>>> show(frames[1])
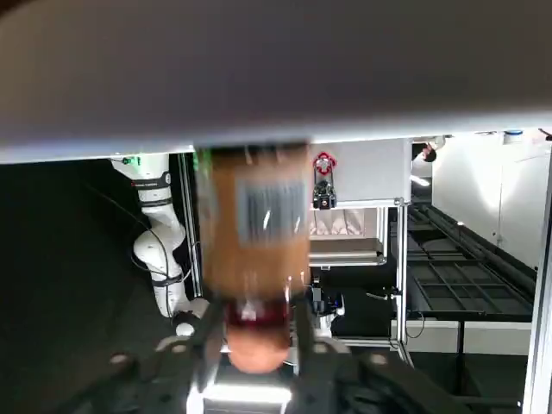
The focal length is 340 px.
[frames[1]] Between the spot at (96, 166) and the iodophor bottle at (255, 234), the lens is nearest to the iodophor bottle at (255, 234).
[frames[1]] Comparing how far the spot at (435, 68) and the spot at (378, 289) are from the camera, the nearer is the spot at (435, 68).
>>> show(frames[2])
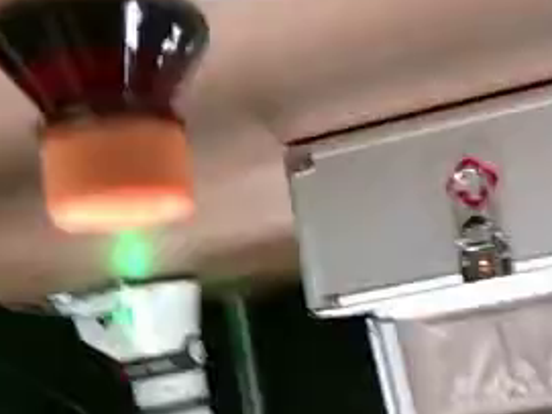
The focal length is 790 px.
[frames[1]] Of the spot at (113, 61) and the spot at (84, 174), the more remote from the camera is the spot at (84, 174).
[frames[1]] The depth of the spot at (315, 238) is 71.5 centimetres.
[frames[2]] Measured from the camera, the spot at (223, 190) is 67.5 centimetres away.
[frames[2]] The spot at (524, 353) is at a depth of 66.6 centimetres.
